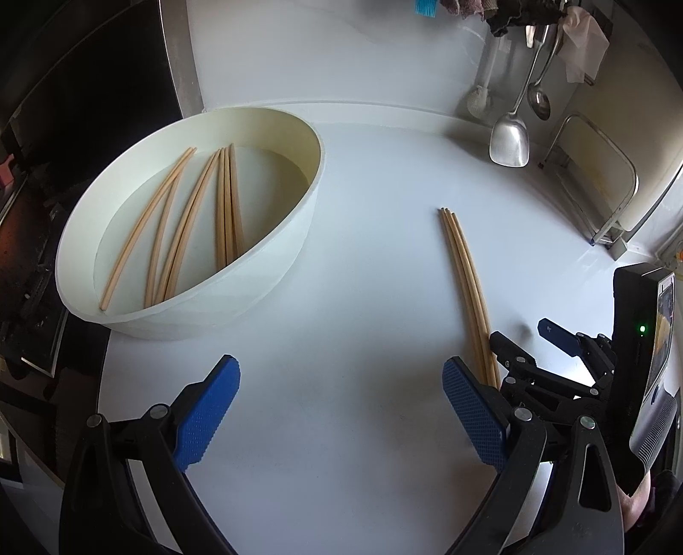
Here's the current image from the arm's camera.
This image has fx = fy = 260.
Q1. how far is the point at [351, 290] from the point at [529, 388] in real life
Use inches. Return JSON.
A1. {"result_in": 6.3}

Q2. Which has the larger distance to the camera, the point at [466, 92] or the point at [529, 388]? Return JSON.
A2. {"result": "point at [466, 92]"}

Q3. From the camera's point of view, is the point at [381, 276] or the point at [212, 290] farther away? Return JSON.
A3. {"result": "point at [381, 276]"}

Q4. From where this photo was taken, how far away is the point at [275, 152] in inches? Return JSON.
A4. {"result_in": 11.3}

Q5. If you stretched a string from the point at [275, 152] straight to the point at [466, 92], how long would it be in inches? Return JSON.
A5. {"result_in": 13.7}

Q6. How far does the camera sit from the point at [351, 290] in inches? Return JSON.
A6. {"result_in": 8.9}

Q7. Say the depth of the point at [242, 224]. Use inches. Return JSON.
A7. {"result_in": 8.8}

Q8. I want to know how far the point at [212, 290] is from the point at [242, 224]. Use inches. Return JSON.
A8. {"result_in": 4.3}

